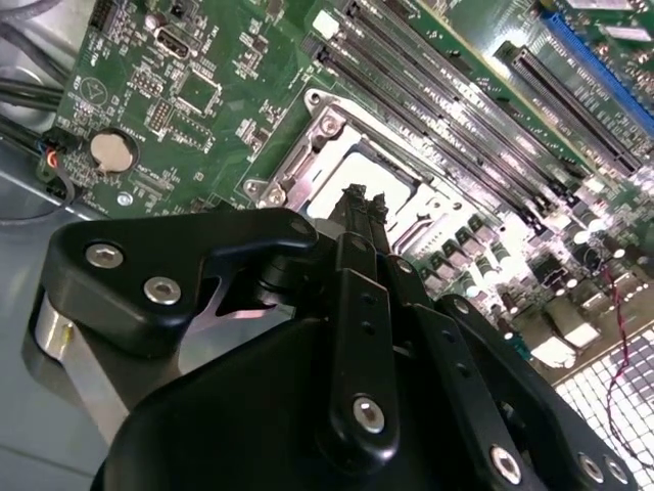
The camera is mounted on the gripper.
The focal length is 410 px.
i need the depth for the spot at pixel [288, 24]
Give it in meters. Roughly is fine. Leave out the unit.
0.17
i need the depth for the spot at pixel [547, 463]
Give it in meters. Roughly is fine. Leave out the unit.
0.08
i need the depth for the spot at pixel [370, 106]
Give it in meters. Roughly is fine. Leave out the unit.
0.19
